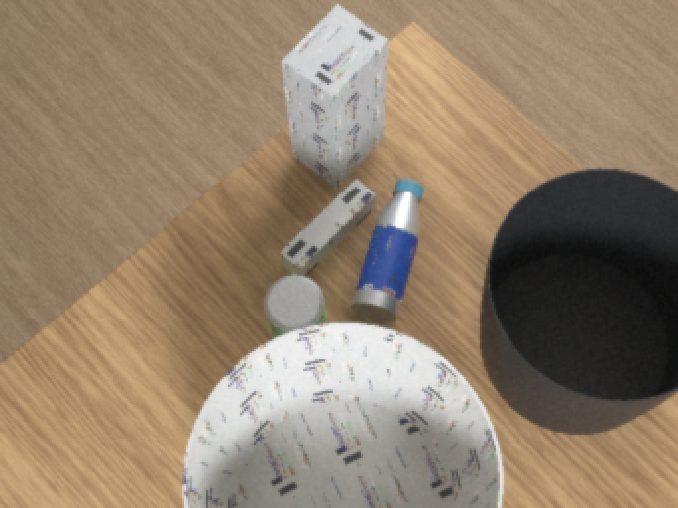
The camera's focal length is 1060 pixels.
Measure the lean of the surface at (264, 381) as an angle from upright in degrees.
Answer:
7
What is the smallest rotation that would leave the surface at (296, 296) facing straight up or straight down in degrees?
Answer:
0
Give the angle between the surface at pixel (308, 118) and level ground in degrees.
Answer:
90
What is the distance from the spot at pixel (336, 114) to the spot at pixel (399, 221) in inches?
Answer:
5
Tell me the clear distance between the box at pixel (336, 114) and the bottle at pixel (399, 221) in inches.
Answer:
2
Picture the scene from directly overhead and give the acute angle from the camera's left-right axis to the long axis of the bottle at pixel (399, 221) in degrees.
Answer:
74
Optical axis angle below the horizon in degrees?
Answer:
68
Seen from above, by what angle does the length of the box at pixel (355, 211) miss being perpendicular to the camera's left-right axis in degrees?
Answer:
46
